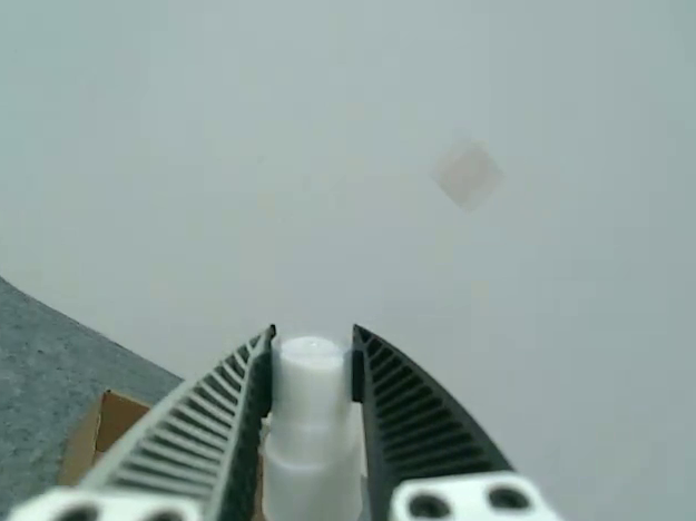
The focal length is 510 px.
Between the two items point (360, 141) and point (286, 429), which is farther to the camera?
point (360, 141)

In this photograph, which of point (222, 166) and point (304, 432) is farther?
point (222, 166)

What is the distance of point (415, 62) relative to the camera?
1.727ft

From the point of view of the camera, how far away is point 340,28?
19.53 inches

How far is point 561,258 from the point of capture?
0.63m

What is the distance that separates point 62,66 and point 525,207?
0.49 metres

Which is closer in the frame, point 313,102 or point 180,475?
point 180,475

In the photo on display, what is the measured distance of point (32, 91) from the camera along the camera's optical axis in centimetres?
43.5

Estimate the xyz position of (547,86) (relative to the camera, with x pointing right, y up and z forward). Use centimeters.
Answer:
(21.6, 18.9, 55.6)

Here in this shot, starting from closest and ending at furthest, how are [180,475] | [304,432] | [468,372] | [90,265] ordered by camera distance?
[180,475], [304,432], [90,265], [468,372]

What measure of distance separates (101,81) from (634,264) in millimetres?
632

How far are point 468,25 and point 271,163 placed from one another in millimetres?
245

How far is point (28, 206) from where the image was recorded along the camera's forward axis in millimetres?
464

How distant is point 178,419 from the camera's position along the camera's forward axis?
9.2 cm

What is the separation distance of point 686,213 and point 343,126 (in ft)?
1.43

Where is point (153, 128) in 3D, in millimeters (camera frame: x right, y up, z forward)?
(-183, 124, 474)

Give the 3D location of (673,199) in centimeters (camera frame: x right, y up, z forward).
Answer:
(39.1, 7.3, 61.9)

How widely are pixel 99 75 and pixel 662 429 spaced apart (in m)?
0.85

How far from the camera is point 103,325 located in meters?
0.52

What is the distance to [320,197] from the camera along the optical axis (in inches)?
21.83

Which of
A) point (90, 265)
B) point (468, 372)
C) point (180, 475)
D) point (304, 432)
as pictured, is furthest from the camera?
point (468, 372)

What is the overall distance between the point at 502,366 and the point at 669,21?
1.465ft

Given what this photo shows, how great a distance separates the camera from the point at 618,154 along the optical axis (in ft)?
1.94
